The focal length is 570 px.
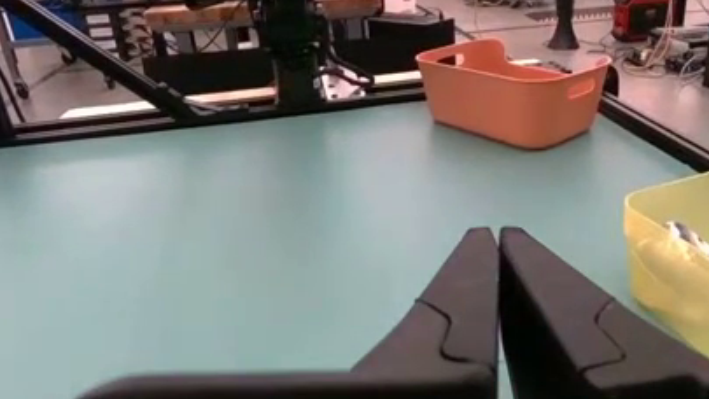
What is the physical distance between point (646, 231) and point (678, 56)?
414.6cm

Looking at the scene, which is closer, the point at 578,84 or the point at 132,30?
the point at 578,84

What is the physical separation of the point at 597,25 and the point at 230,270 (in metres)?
4.934

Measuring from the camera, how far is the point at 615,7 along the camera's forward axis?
13.592 ft

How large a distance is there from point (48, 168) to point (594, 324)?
2.275 ft

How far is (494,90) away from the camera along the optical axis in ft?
1.892

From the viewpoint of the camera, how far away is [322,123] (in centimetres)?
71.2

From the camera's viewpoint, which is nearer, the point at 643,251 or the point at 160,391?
the point at 160,391

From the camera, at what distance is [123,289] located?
431mm

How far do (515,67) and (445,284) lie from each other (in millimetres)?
693

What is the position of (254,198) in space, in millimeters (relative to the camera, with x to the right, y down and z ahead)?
(-90, -2, 542)

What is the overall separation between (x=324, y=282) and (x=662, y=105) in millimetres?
3511

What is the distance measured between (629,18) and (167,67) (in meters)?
3.698

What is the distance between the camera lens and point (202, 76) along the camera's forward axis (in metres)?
1.654

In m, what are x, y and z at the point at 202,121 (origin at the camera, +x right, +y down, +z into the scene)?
(-0.190, -0.100, 0.751)

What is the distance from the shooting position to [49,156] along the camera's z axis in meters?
0.693

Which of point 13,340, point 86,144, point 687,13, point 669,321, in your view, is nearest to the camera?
point 669,321

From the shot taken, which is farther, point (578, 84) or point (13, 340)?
point (578, 84)

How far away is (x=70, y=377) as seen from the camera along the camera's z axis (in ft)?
1.163

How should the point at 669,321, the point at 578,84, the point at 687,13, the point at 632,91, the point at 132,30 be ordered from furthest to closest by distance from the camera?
the point at 687,13 → the point at 632,91 → the point at 132,30 → the point at 578,84 → the point at 669,321

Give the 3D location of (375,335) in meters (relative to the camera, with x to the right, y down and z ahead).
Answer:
(0.014, 0.082, 0.354)

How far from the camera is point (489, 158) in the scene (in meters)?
0.572

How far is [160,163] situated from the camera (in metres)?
0.640
